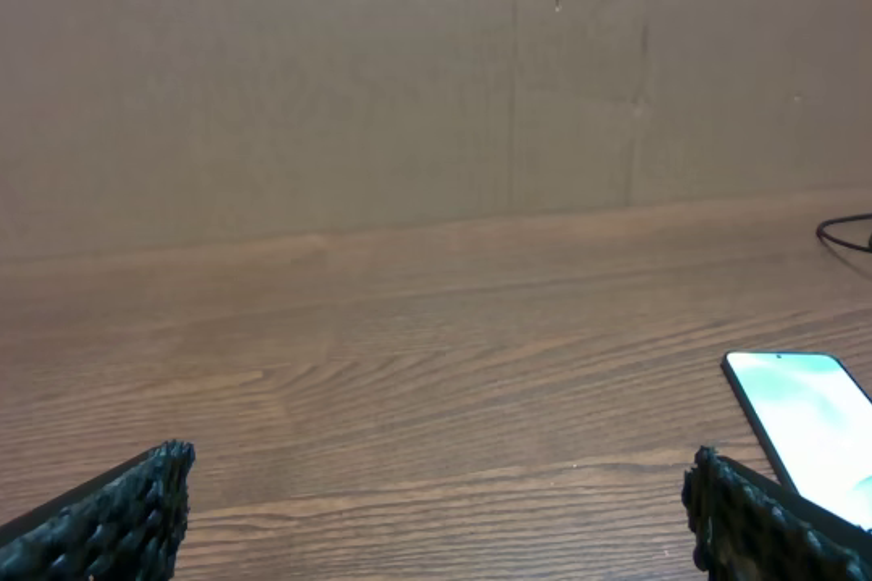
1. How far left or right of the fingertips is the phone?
22.1 cm to the right.
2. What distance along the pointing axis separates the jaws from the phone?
15.0 cm.
